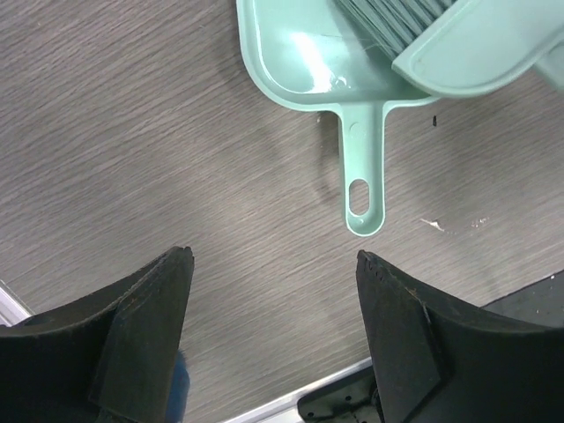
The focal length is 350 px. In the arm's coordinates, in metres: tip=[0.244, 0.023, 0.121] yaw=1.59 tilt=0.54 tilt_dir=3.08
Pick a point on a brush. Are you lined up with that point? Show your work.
Brush: at (476, 44)
Going straight down, the gripper lands at: (268, 188)
Gap right in the picture ~ 0.110 m
Gap up in the picture ~ 0.092 m
Picture right, in the arm's axes = (cos(yaw), sin(yaw)) = (cos(1.59), sin(1.59)) = (-0.019, 1.000)
Picture up, in the arm's axes = (-sin(yaw), cos(yaw)) = (-1.000, -0.019)
Move = gap right * picture right + gap up * picture up = 0.110 * (-0.019, 1.000) + 0.092 * (-1.000, -0.019) = (-0.094, 0.108) m
Goal = tip + move = (0.244, 0.023) + (-0.094, 0.108) = (0.150, 0.131) m
Length of the move = sqrt((-0.094)**2 + 0.108**2) = 0.143 m
Lined up (within 0.02 m)? 0.143 >= 0.02, so no
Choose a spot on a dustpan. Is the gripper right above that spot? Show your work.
Dustpan: at (308, 53)
Going straight down, the gripper lands at: (268, 188)
Gap right in the picture ~ 0.027 m
Gap up in the picture ~ 0.091 m
Picture right, in the arm's axes = (cos(yaw), sin(yaw)) = (cos(1.59), sin(1.59)) = (-0.019, 1.000)
Picture up, in the arm's axes = (-sin(yaw), cos(yaw)) = (-1.000, -0.019)
Move = gap right * picture right + gap up * picture up = 0.027 * (-0.019, 1.000) + 0.091 * (-1.000, -0.019) = (-0.092, 0.025) m
Goal = tip + move = (0.244, 0.023) + (-0.092, 0.025) = (0.152, 0.048) m
Length of the move = sqrt((-0.092)**2 + 0.025**2) = 0.095 m
Lined up (within 0.02 m)? 0.095 >= 0.02, so no
